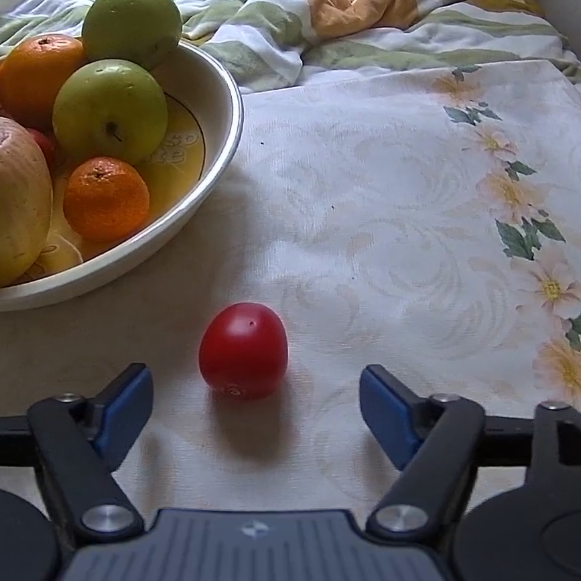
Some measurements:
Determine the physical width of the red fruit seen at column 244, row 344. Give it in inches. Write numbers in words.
One inch

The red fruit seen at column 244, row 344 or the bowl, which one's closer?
The red fruit

